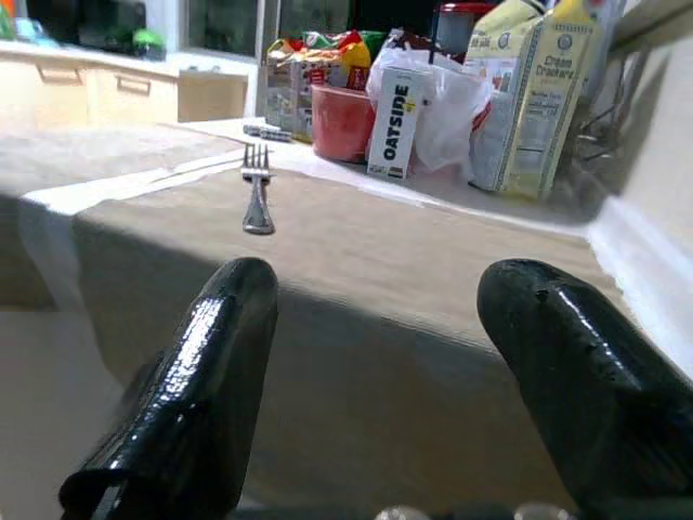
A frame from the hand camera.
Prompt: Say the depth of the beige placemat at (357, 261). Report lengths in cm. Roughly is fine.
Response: approximately 26 cm

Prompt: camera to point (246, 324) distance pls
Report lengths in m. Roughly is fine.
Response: approximately 0.07 m

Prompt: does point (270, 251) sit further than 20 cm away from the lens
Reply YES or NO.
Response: YES

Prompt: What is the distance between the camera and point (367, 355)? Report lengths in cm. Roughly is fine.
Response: approximately 21 cm

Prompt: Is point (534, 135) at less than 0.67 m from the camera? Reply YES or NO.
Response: YES

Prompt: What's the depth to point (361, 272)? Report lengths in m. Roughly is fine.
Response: approximately 0.25 m

